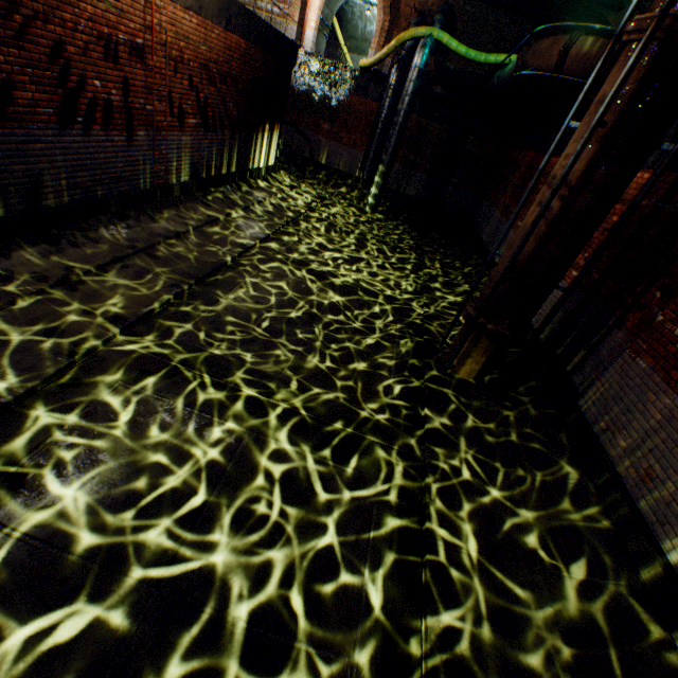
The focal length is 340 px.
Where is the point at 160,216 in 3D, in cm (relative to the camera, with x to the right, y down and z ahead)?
(-421, -289, 800)

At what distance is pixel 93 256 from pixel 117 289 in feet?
2.72

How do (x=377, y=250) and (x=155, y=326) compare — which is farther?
(x=377, y=250)

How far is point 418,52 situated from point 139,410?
663 inches

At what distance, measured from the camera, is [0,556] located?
2.96 meters

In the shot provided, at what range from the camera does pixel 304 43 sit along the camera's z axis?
1842cm

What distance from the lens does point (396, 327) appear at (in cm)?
823

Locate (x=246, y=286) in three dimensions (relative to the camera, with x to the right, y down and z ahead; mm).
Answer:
(-2133, -1207, 7801)

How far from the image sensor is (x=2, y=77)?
468cm

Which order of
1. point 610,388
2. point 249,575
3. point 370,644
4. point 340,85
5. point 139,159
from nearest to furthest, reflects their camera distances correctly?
point 370,644 → point 249,575 → point 610,388 → point 139,159 → point 340,85

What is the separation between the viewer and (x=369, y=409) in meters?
5.67

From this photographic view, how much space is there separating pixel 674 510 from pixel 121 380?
6914mm

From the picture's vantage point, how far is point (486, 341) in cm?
633

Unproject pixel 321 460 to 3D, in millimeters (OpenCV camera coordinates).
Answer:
(-237, 1642, 4590)

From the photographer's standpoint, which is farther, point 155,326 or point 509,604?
point 155,326

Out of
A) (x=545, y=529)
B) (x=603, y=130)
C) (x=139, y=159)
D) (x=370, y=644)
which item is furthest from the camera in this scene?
(x=139, y=159)

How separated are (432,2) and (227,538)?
2351cm

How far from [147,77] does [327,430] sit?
7953 mm

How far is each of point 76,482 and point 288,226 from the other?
389 inches

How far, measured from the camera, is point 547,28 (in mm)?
9383

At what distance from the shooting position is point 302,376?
5.93 m

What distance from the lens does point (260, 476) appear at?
4.25 meters

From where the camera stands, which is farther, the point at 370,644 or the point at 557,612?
the point at 557,612
